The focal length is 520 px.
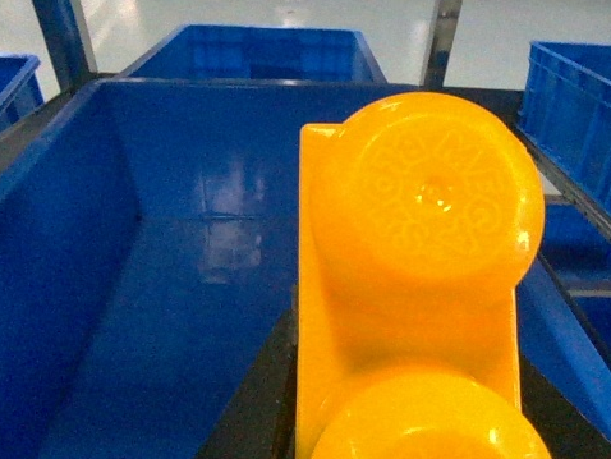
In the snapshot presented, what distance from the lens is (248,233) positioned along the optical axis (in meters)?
0.602

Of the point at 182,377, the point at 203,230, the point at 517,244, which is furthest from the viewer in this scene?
the point at 203,230

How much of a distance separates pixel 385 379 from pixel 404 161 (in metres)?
0.028

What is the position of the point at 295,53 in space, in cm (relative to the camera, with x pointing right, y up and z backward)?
(-1.7, 32.4, -93.5)

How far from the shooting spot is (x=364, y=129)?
0.212 feet

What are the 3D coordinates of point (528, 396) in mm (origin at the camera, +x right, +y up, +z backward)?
(30, -22, -68)

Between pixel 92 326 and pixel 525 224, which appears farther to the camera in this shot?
pixel 92 326

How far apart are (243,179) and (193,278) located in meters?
0.130

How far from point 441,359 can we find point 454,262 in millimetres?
17

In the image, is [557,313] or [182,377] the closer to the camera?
[557,313]

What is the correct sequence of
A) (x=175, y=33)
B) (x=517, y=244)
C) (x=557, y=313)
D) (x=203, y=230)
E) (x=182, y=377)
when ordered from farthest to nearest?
(x=175, y=33) > (x=203, y=230) > (x=182, y=377) > (x=557, y=313) > (x=517, y=244)

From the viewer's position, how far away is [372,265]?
0.061m

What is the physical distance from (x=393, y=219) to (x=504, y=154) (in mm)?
17

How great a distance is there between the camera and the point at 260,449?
0.064 meters

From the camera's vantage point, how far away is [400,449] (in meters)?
0.060

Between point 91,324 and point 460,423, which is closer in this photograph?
point 460,423

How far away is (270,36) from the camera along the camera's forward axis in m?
0.928

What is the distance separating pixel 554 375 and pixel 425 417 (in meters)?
0.228

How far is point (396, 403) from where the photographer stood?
0.063m

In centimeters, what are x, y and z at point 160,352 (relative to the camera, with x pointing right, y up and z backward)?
(-12.8, -10.9, -46.8)

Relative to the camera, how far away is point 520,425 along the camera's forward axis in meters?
0.062

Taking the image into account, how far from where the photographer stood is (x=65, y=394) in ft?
1.404

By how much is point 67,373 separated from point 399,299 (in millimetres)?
435
